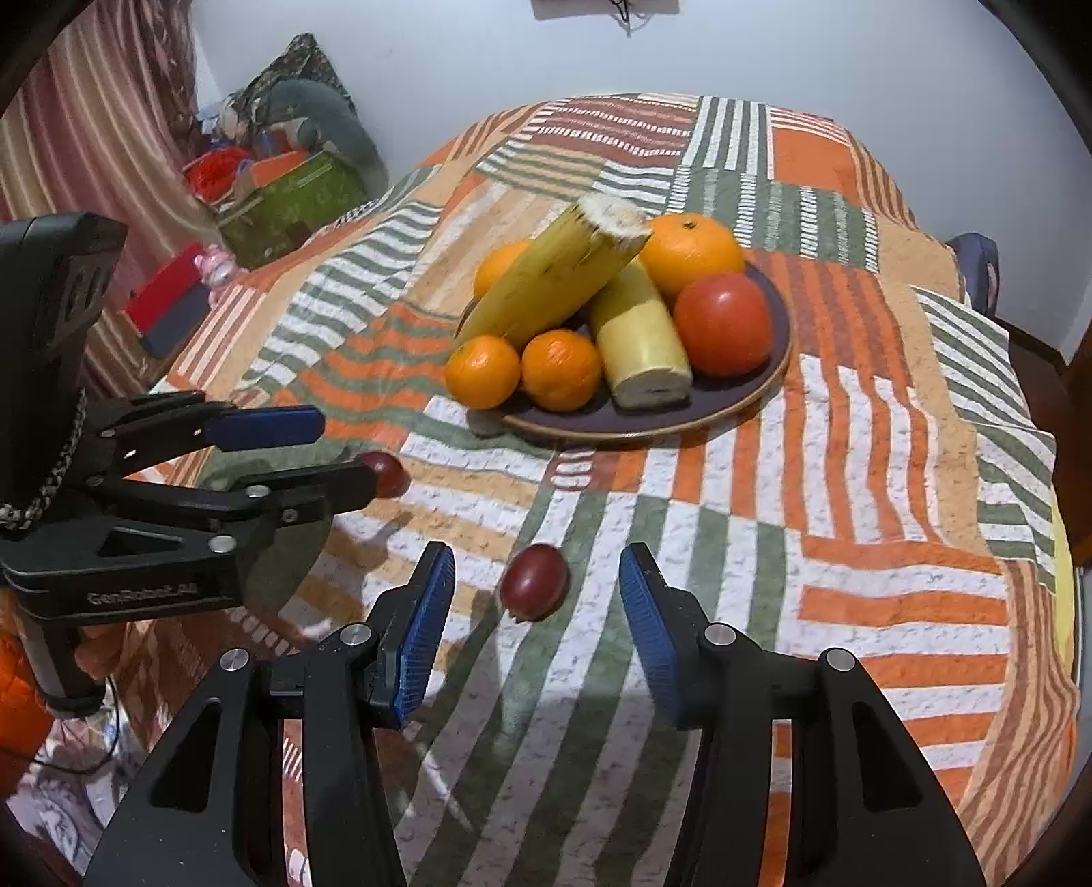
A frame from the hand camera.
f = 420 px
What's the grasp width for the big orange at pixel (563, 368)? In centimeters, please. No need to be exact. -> roughly 3 cm
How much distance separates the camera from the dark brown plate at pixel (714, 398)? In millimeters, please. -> 174 mm from the camera.
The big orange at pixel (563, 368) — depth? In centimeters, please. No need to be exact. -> 18 cm.
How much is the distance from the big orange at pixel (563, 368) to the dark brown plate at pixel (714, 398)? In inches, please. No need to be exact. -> Somewhere around 3 in.
